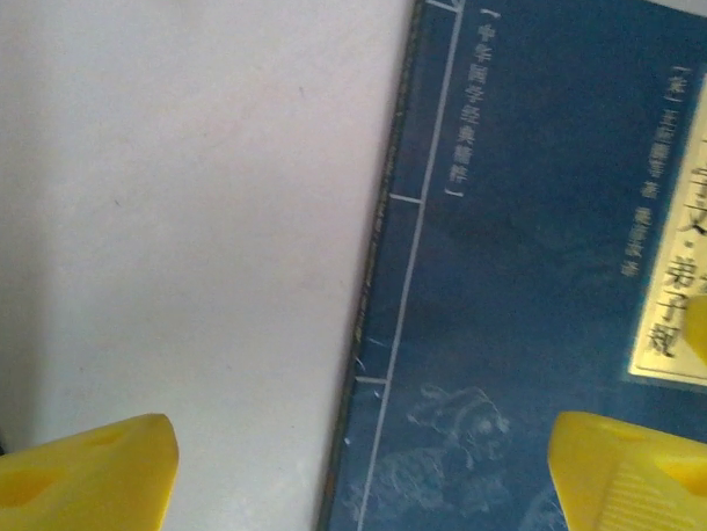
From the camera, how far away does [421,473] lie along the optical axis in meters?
0.14

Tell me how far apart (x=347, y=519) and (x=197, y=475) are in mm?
46

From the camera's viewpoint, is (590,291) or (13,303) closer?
(13,303)

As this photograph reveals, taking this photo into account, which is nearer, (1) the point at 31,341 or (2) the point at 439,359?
(1) the point at 31,341

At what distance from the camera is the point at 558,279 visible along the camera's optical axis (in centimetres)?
13.2

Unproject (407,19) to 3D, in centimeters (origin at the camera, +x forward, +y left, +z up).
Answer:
(12.0, -1.4, 6.5)

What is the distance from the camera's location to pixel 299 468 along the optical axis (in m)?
0.13

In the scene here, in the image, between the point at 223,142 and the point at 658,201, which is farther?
the point at 658,201

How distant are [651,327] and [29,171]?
0.17m

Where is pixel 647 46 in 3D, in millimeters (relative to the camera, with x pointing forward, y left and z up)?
(126, -83, 62)

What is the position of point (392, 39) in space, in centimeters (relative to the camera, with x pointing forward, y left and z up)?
(12.0, -1.0, 6.0)

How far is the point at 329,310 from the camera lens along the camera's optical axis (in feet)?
0.41

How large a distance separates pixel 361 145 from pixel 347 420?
0.250ft

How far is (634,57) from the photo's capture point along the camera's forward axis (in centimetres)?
12.6

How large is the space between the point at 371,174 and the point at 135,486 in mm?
89

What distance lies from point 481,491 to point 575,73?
0.12m

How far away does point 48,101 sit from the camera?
0.334 feet

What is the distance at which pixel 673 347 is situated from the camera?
0.14m

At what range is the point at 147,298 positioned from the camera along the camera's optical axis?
0.372 ft

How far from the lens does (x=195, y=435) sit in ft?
0.40

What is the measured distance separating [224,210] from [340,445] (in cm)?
7.3
